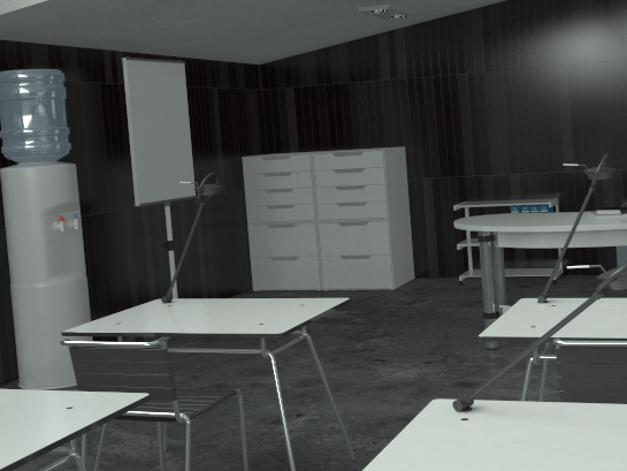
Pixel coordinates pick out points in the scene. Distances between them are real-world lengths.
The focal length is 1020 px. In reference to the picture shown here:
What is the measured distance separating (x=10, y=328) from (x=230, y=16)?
2401 mm

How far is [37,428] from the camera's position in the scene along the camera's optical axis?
257cm

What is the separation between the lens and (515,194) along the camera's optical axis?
853 centimetres

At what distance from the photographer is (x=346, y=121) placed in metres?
9.02

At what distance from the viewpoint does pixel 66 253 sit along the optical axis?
19.2ft

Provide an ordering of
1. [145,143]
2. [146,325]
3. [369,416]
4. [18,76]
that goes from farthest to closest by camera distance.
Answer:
[145,143], [18,76], [369,416], [146,325]

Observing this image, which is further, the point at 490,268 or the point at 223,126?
the point at 223,126

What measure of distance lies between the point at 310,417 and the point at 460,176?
425 centimetres

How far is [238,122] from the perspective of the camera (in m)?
8.84

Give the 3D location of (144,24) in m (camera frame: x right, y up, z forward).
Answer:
(-1.06, 1.32, 6.42)

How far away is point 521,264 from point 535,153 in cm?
95

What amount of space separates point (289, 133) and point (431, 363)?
13.0 ft

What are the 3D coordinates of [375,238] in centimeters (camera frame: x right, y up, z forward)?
(51, -3, 843)

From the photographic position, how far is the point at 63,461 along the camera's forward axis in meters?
2.71

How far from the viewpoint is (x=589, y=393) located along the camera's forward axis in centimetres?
297

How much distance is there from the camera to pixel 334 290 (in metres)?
8.63

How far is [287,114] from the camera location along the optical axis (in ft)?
30.3

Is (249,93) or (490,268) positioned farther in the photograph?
(249,93)

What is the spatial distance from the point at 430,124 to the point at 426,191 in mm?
582

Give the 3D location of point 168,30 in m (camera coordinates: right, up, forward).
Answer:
(-0.96, 1.36, 6.77)

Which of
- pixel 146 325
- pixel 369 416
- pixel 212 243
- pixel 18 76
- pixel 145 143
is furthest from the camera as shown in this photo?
pixel 212 243

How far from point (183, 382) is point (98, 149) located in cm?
194
